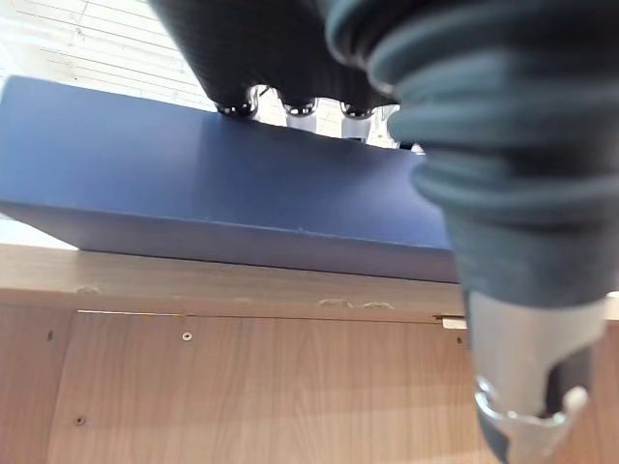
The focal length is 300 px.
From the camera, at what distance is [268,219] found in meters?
0.100

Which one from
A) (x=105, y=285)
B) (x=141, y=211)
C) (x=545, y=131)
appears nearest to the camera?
(x=545, y=131)

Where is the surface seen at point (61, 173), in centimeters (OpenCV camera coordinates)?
(-7.5, -2.3, 9.1)

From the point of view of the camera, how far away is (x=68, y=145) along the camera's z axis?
94mm

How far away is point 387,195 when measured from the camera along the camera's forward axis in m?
0.116

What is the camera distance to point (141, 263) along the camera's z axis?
0.135 metres

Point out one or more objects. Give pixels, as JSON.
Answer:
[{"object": "folder", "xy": [193, 193]}]

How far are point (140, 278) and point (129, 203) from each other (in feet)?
0.172

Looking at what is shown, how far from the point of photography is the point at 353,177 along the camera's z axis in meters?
0.115

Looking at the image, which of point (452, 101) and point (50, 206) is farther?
point (50, 206)

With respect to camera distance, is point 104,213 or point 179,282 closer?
point 104,213

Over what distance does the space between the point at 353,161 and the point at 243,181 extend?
4.4 centimetres

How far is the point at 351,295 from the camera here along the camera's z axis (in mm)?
152

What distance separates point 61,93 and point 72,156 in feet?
0.084

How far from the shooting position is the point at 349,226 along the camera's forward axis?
10.4 centimetres

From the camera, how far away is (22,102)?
95mm

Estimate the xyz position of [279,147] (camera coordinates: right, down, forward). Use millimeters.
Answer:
(-14, -38, 113)

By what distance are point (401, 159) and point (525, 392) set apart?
9.2 centimetres
